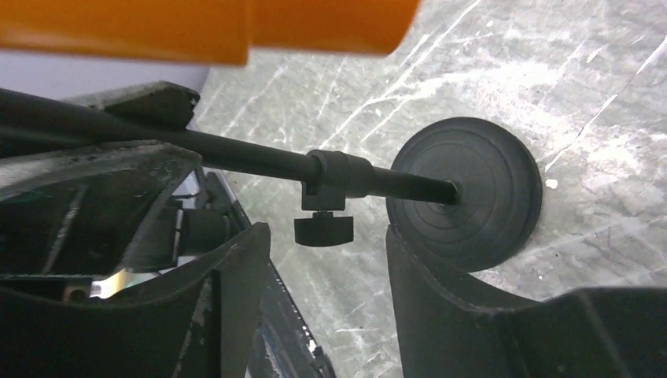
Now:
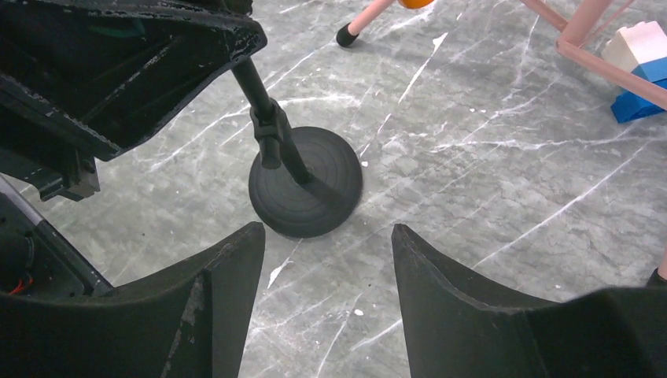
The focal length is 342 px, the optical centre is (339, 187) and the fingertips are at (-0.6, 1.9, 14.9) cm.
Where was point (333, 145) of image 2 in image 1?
[493, 148]
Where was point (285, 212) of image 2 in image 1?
[423, 239]
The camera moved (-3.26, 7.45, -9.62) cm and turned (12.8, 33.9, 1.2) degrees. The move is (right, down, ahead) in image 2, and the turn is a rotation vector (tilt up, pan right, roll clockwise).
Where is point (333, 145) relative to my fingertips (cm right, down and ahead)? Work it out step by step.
Same point in image 1: (493, 148)
Lens distortion: small
Without the rotation = (493, 148) rotated by (-12.8, -33.9, -1.2) degrees = (280, 226)
Parallax in y = 226 - 145 = 81 px
Pixels from centre = 226 - 187 = 39 px
Depth = (focal length * move down - pixels from centre * move ahead) / parallax = (342 * 7.45 - 39 * (-9.62)) / 81 = (2547.9 - (-375.18)) / 81 = 2923.08 / 81 = 36.1 cm
Right of the camera = (x - centre x) * depth / focal length = (333 - 339) * 36.1 / 342 = -0.6 cm
Down from the camera = (y - centre y) * depth / focal length = (145 - 187) * 36.1 / 342 = -4.4 cm
Offset = (right, down, depth) - fingertips = (-0.6, -4.4, 36.1) - (-0.6, 1.9, 14.9) = (0.0, -6.3, 21.2) cm
Between the fingers? no
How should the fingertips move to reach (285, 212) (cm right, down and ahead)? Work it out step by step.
Same point in image 1: (423, 239)
Lens distortion: small
Without the rotation = (423, 239) rotated by (-12.8, -33.9, -1.2) degrees = (214, 327)
Parallax in y = 327 - 212 = 115 px
Pixels from centre = 327 - 187 = 140 px
Depth = (focal length * move down - pixels from centre * move ahead) / parallax = (342 * 7.45 - 140 * (-9.62)) / 115 = (2547.9 - (-1346.8)) / 115 = 3894.7 / 115 = 33.9 cm
Right of the camera = (x - centre x) * depth / focal length = (285 - 339) * 33.9 / 342 = -5.4 cm
Down from the camera = (y - centre y) * depth / focal length = (212 - 187) * 33.9 / 342 = 2.5 cm
Offset = (right, down, depth) - fingertips = (-5.4, 2.5, 33.9) - (-0.6, 1.9, 14.9) = (-4.8, 0.6, 19.0) cm
Between the fingers? no
